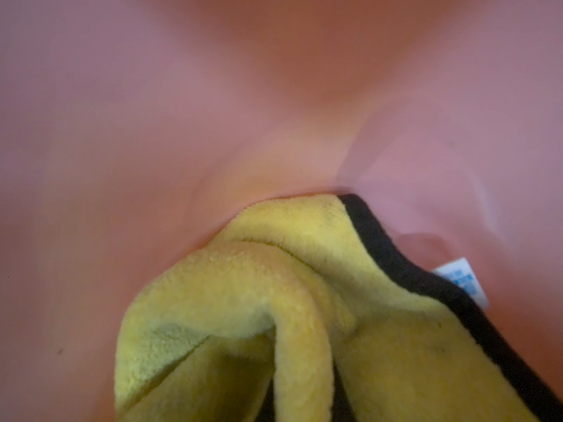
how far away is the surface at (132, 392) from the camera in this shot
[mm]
94 mm.
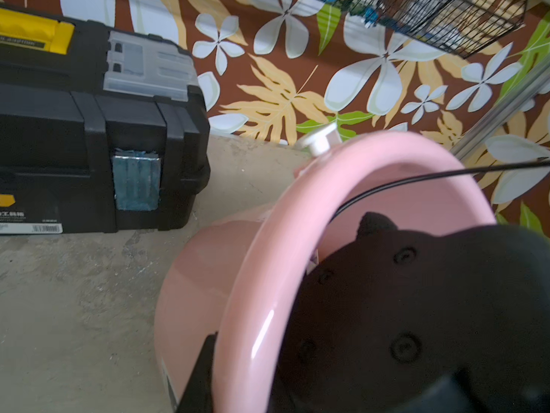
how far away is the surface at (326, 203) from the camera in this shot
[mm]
68 mm.
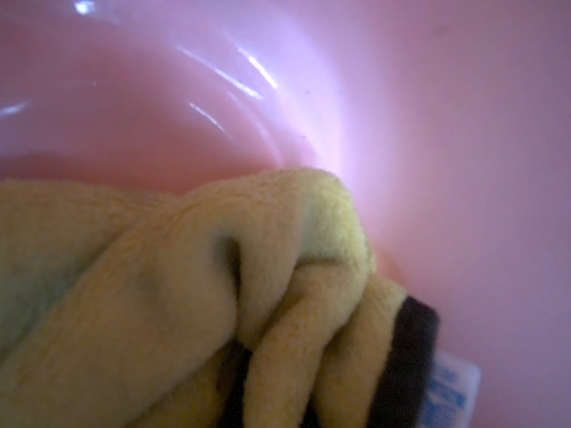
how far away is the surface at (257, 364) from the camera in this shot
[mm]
67 mm.
